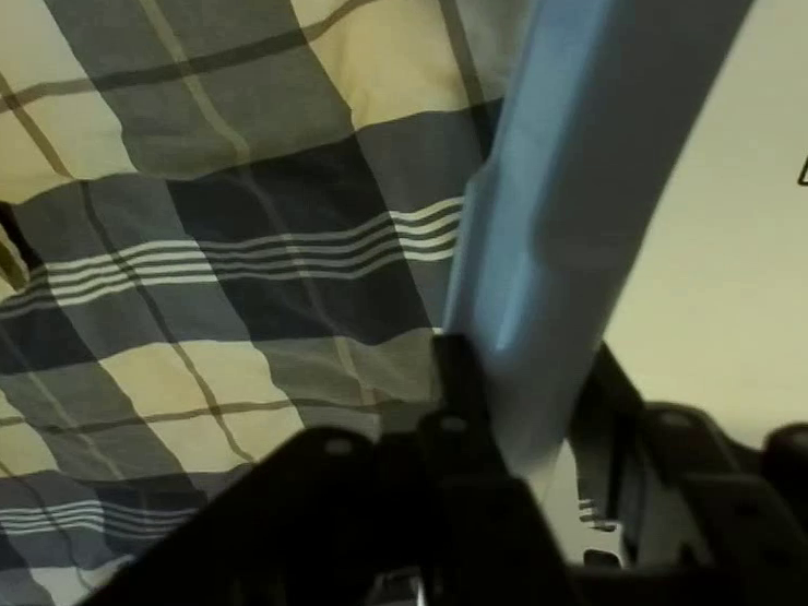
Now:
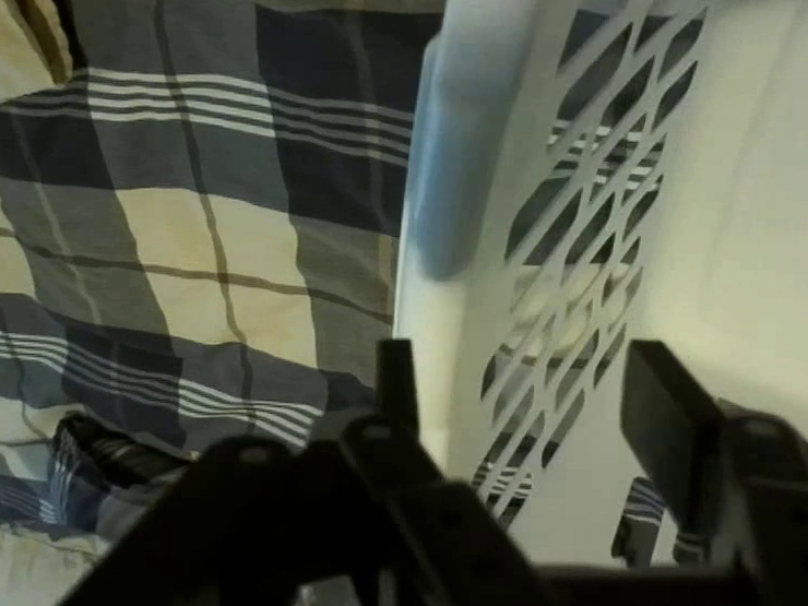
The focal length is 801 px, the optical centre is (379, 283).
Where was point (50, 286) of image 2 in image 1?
[69, 457]
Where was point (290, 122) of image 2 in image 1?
[226, 265]
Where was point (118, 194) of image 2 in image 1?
[102, 363]
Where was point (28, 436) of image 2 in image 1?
hidden
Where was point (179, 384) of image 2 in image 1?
hidden
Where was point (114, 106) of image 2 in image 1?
[74, 291]
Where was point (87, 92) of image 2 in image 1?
[49, 284]
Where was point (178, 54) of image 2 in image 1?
[115, 234]
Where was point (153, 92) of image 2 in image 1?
[104, 270]
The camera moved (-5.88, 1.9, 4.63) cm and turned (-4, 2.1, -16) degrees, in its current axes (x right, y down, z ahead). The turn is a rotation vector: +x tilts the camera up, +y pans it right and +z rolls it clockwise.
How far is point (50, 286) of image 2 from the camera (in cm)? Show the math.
Same point in image 1: (69, 457)
Lens distortion: small
Without the rotation = (69, 457) rotated by (4, -2.1, 16) degrees = (9, 306)
Disparity in x = 9 − 50 = -41 px
Pixels from centre = 9 − 379 = -370 px
Depth = (focal length × move right − pixels from centre × move ahead) / disparity = (801 × (-5.88) − (-370) × 4.63) / (-41) = (-4709.88 − (-1713.1)) / (-41) = -2996.78 / (-41) = 73.1 cm
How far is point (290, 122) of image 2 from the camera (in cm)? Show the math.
Same point in image 1: (226, 265)
Lens distortion: small
Without the rotation = (226, 265) rotated by (4, -2.1, 16) degrees = (214, 163)
Disparity in x = 214 − 290 = -76 px
Pixels from centre = 214 − 379 = -165 px
Depth = (focal length × move right − pixels from centre × move ahead) / disparity = (801 × (-5.88) − (-165) × 4.63) / (-76) = (-4709.88 − (-763.95)) / (-76) = -3945.93 / (-76) = 51.9 cm
